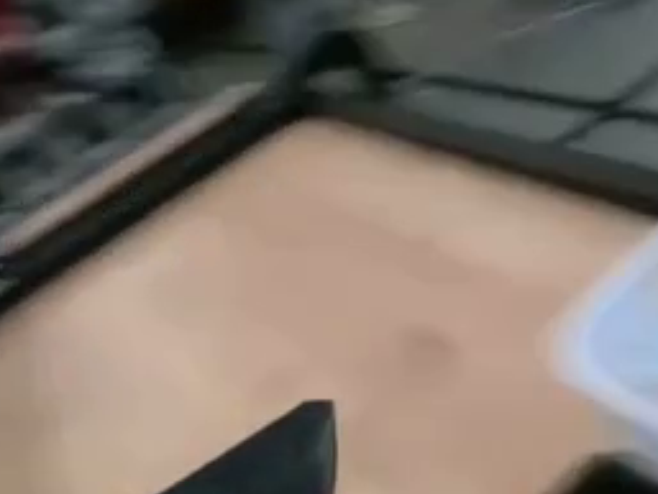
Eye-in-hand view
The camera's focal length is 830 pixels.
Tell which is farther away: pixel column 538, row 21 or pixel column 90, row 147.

Pixel column 538, row 21 is more distant.

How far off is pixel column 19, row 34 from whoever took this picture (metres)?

About 2.12 m from the camera.

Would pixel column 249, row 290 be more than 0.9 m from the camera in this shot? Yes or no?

no

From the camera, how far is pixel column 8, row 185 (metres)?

2.18 m, roughly.

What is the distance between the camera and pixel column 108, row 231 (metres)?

Close to 0.69 m.

